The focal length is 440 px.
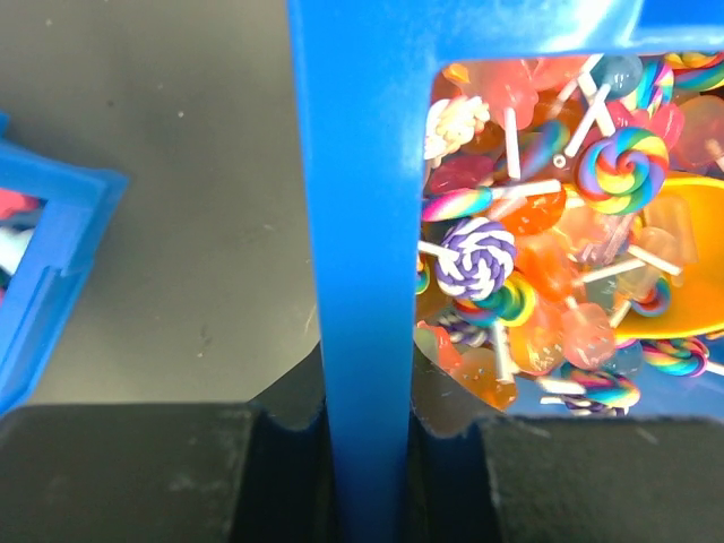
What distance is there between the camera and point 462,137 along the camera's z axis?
0.428 feet

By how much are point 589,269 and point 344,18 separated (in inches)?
5.64

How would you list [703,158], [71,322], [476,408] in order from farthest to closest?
[71,322] → [703,158] → [476,408]

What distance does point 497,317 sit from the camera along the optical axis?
0.460 ft

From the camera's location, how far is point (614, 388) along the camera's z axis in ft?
0.52

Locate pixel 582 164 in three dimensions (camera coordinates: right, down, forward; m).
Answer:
(0.063, -0.032, 0.129)

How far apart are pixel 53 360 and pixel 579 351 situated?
24.6 centimetres

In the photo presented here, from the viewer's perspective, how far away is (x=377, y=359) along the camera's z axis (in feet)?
0.20

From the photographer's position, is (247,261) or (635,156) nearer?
(635,156)

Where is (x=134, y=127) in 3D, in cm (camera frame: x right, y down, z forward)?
(-11.2, -6.9, 21.0)

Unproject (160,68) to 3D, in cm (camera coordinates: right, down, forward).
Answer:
(-9.8, -9.6, 20.7)

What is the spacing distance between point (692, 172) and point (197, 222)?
214 millimetres

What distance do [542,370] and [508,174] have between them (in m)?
0.07

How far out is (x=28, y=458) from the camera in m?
0.03

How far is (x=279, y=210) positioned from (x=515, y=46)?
0.651 feet

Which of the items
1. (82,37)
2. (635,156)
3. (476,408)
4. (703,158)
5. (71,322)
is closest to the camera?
(476,408)

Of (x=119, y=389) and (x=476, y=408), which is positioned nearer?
(x=476, y=408)

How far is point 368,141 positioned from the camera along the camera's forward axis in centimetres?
4.8

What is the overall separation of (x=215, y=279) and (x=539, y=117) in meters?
0.17

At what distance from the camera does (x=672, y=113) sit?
13.9 centimetres

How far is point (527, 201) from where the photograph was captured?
0.434 feet

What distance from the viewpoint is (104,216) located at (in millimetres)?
183

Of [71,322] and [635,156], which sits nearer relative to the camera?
[635,156]
